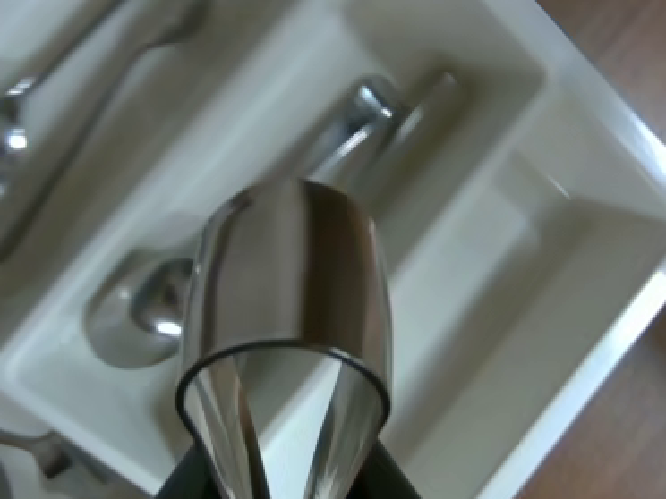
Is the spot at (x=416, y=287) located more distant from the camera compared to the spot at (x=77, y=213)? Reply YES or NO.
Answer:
YES
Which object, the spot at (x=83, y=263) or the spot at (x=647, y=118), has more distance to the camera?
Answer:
The spot at (x=647, y=118) is more distant.
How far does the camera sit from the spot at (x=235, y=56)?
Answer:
261 mm from the camera.
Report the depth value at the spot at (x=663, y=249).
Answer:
Roughly 292 mm from the viewpoint.
